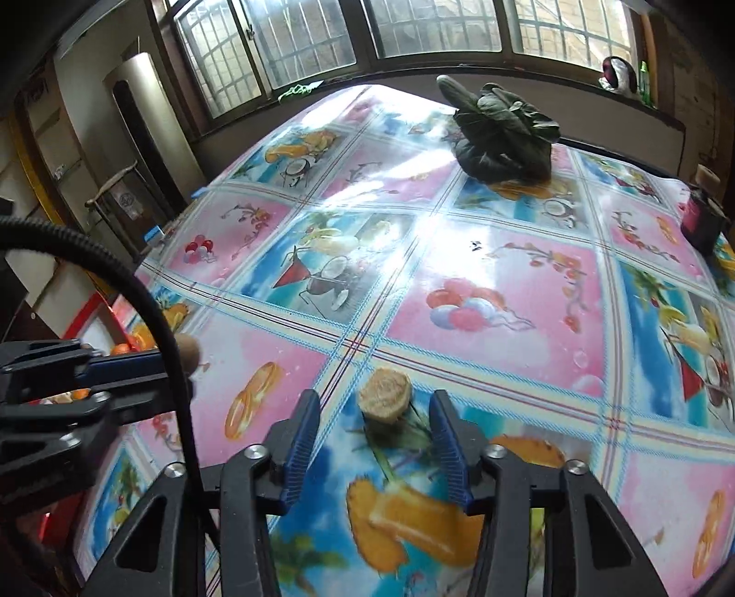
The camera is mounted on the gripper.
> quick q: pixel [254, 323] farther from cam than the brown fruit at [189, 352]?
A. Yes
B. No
A
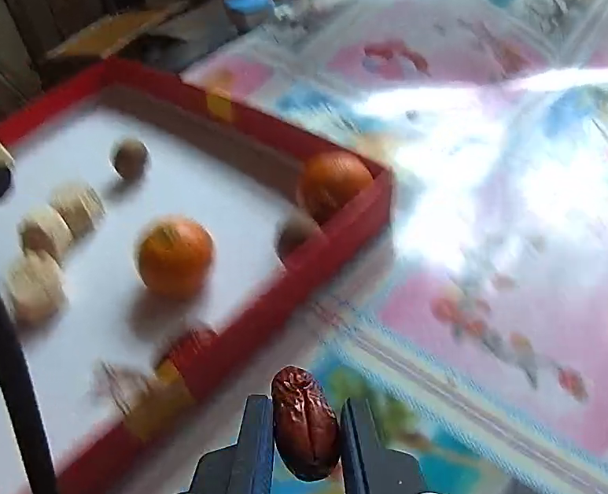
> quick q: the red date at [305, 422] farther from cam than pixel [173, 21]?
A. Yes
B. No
B
